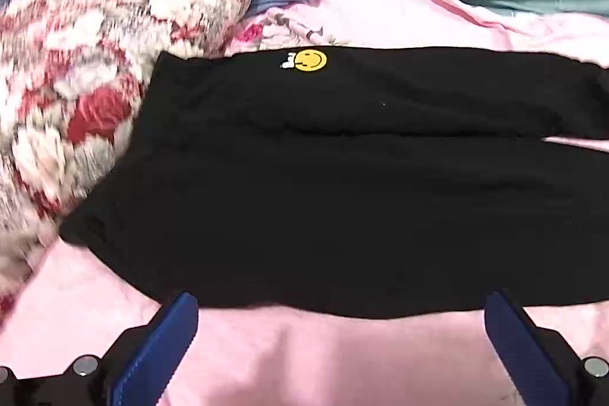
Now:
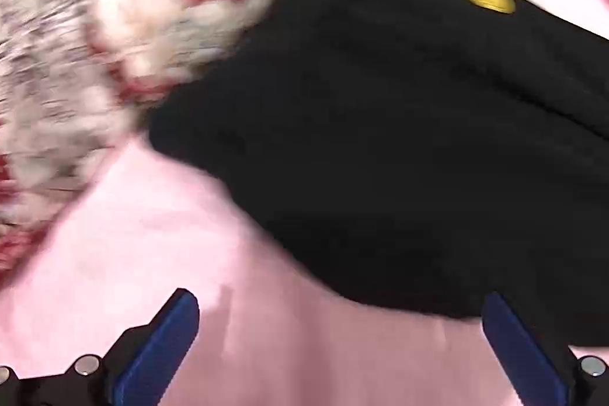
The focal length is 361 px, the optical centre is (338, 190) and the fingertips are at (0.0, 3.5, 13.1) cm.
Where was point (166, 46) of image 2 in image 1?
[66, 177]
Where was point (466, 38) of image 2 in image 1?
[292, 103]
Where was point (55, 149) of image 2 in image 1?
[11, 247]
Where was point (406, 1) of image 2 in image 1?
[228, 94]
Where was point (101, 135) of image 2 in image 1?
[37, 238]
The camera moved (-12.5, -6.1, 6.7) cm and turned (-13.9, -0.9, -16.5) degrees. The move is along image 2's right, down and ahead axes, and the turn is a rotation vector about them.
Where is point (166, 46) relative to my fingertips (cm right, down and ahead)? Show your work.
In image 1: (66, 177)
Lens distortion: too large to triangulate
Depth ≈ 18.1 cm
Right of the camera ≈ -10.0 cm
Down from the camera ≈ -8.4 cm
Offset = (right, down, depth) - fingertips = (-10.0, -8.4, 18.1) - (0.0, 3.5, 13.1) = (-10.0, -11.9, 5.0) cm
Between the fingers? no
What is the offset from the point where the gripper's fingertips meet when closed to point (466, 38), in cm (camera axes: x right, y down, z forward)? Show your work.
In image 1: (292, 103)
Lens distortion: too large to triangulate
Depth ≈ 26.0 cm
Right of the camera ≈ 10.4 cm
Down from the camera ≈ -12.3 cm
Offset = (right, down, depth) - fingertips = (10.4, -12.3, 26.0) - (0.0, 3.5, 13.1) = (10.4, -15.8, 12.9) cm
Between the fingers? no
